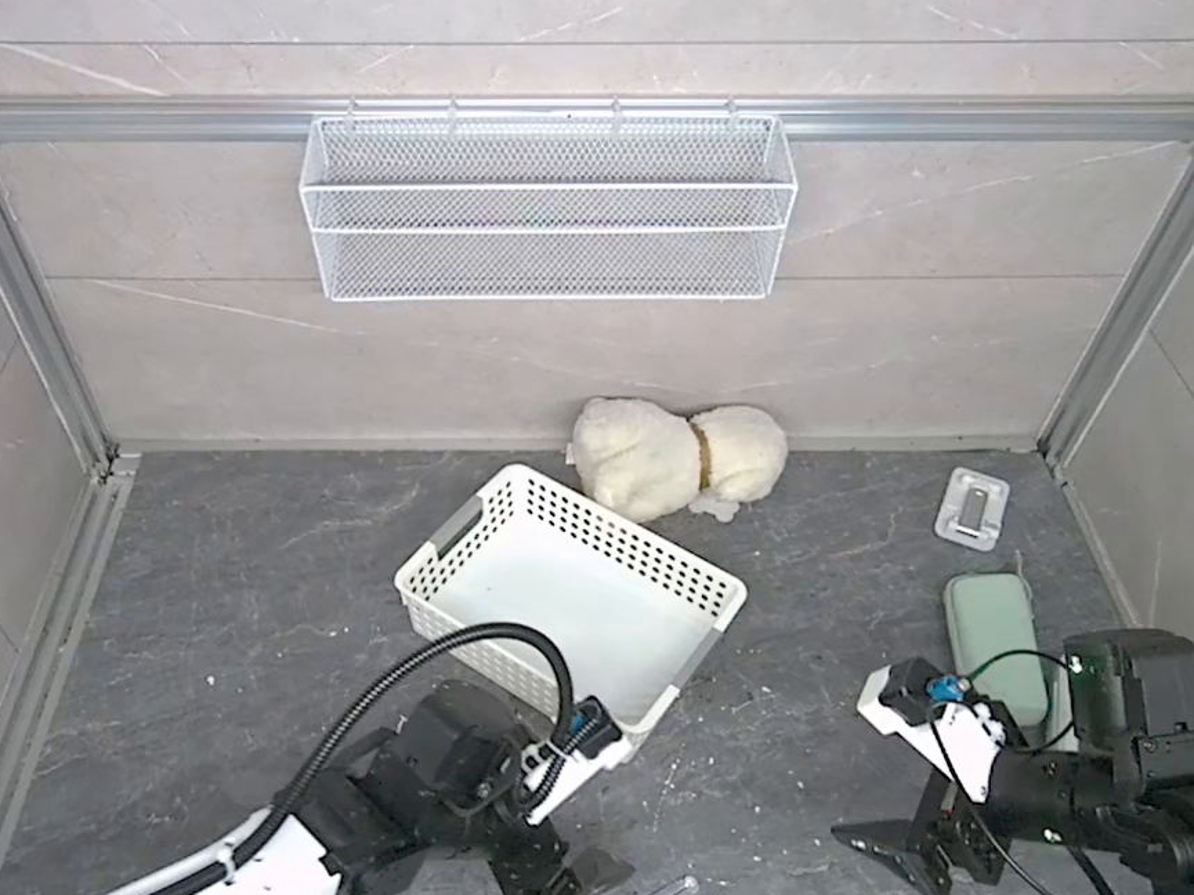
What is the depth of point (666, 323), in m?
1.141
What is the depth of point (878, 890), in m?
0.892
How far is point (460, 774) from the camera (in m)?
0.640
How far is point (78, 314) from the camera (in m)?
1.124
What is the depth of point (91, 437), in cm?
122.5
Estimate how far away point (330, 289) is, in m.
0.966
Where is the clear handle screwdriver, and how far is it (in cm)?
(684, 887), 88.0 cm
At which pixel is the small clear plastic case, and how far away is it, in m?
(974, 500), 1.160 m
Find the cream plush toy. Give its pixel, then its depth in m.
(644, 460), 1.088 m
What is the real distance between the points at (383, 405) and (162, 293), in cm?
27.8
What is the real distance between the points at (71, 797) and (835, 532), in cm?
84.8
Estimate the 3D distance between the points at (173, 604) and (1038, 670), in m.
0.899
